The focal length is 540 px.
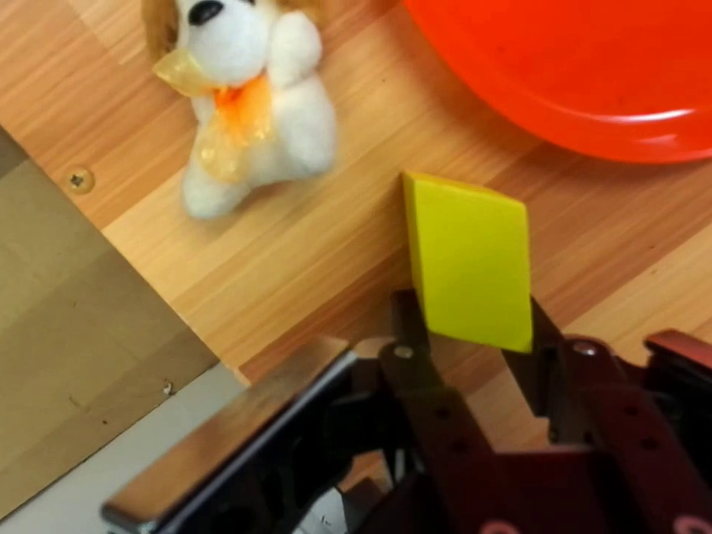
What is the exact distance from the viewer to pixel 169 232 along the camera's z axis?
16.5 cm

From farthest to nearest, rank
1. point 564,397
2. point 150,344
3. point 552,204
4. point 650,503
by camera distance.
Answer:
point 150,344
point 552,204
point 564,397
point 650,503

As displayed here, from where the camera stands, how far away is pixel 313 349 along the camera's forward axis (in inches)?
4.76

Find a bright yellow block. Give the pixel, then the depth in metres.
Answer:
(473,260), 0.141 metres

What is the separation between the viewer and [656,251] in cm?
18.1

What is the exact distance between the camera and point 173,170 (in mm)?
160

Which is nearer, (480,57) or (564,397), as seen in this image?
(564,397)

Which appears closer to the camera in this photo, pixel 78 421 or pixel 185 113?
pixel 185 113

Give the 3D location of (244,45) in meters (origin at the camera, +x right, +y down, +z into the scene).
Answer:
(-0.024, -0.048, 0.120)

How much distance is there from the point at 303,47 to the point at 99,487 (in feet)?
0.758

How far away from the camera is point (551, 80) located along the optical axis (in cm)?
15.7

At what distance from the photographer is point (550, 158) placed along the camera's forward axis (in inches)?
6.63

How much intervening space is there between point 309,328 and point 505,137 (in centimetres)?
8.6

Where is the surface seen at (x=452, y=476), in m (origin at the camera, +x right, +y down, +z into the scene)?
(0.014, 0.031, 0.079)

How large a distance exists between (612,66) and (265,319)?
130mm

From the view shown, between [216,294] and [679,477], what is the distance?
0.132 m

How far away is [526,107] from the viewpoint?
153 millimetres

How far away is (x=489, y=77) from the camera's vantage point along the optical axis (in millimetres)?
150
